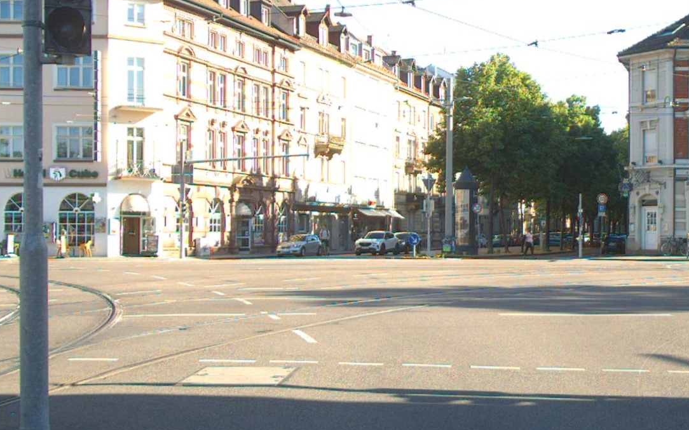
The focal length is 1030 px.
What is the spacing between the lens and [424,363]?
423 inches

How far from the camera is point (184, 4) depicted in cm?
6185

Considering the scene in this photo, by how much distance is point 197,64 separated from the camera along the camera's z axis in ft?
211

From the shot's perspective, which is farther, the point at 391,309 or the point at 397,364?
the point at 391,309

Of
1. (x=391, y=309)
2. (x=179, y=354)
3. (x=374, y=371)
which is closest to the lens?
(x=374, y=371)

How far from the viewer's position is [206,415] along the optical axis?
789cm

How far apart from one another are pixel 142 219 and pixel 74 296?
39.9m

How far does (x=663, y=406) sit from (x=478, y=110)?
59.6m

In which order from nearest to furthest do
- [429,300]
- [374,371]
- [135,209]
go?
[374,371], [429,300], [135,209]

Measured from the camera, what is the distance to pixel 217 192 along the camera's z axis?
219ft

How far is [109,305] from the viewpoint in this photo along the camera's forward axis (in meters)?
18.5

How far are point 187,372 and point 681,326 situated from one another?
7960 mm

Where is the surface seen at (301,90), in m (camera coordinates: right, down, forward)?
(-3.19, -8.97, 78.56)

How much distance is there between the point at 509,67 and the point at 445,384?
203 ft

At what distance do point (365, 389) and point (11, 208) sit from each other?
54.7 metres

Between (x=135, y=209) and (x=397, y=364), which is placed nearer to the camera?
(x=397, y=364)

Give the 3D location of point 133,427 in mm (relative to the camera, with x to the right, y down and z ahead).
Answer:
(-1480, 1437, 7451)

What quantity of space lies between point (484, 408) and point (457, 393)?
59cm

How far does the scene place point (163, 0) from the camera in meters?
60.3

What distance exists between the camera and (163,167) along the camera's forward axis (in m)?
60.3

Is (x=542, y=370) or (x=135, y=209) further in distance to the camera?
(x=135, y=209)

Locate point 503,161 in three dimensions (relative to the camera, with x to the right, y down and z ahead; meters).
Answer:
(10.80, -3.54, 69.44)

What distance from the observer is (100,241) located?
59.0 meters
